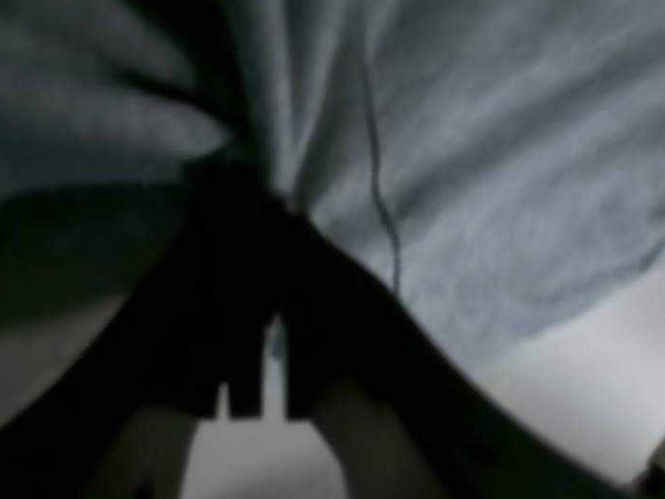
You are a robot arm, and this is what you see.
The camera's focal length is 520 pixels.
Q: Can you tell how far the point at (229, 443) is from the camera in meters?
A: 0.158m
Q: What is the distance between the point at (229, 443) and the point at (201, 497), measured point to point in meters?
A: 0.026m
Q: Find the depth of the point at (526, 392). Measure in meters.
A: 0.282m
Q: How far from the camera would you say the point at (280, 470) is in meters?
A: 0.188m
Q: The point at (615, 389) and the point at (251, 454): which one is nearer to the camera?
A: the point at (251, 454)
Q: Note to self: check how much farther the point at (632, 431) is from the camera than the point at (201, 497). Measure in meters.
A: 0.340m
